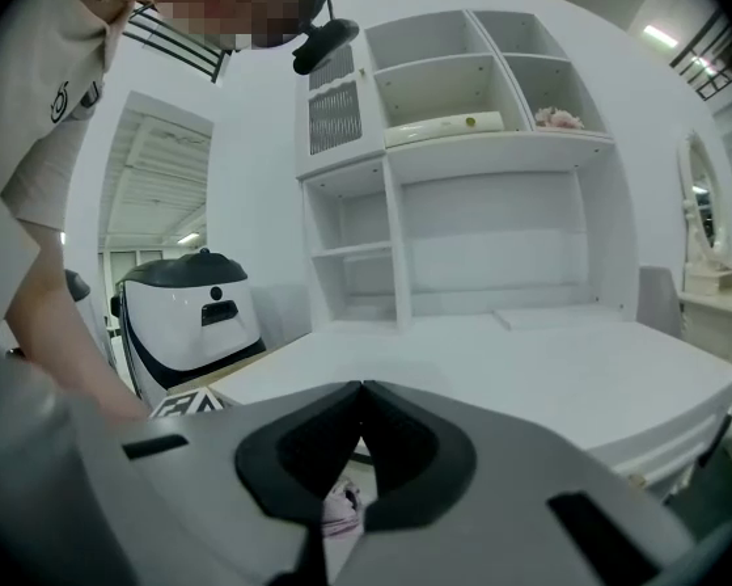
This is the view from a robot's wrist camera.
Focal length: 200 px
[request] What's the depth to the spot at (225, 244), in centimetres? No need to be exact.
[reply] About 114 cm.
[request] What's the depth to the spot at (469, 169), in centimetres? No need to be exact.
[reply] About 55 cm.
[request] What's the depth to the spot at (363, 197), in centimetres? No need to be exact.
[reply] About 73 cm.
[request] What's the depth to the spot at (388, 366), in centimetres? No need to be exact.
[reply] About 37 cm.
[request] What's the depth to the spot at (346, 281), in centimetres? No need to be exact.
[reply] About 81 cm.
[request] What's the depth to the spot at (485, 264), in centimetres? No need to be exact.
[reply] About 62 cm.
